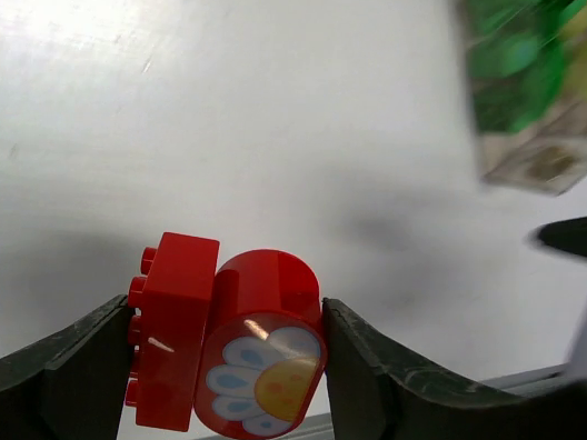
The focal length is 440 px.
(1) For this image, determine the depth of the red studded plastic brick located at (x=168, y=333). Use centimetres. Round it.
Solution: 13 centimetres
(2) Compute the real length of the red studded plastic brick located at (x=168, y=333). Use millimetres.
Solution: 67 millimetres
